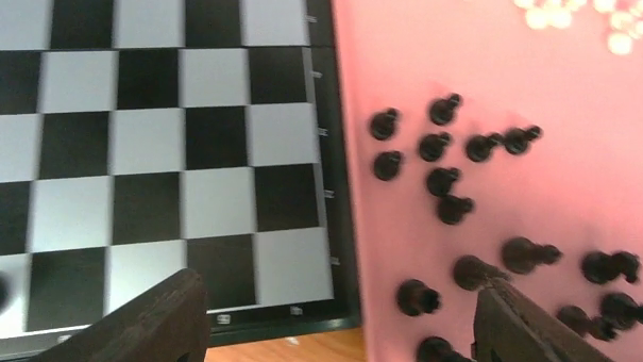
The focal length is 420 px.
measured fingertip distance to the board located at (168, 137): 13.8 centimeters
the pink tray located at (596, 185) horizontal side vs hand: right
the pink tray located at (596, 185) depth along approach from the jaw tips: 14.1 centimeters
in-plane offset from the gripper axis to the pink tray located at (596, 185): 14.7 centimeters right; 5.1 centimeters down
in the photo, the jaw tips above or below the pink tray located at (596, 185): below
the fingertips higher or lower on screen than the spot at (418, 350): higher
